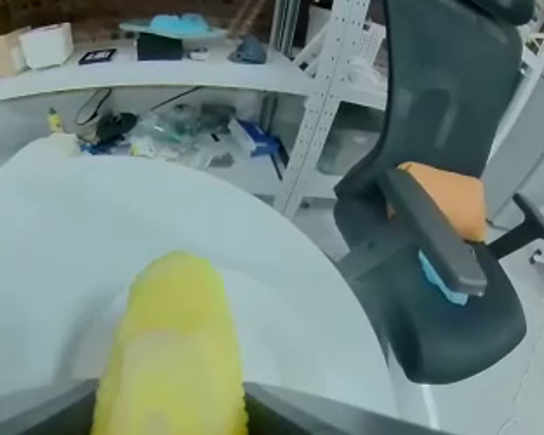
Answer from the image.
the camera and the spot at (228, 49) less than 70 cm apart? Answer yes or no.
no
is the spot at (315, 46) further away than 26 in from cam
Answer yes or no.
yes
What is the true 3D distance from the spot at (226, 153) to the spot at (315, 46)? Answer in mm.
542
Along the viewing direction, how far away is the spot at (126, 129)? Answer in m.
1.099
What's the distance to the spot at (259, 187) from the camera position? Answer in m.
1.082
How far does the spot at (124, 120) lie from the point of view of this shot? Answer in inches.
44.1
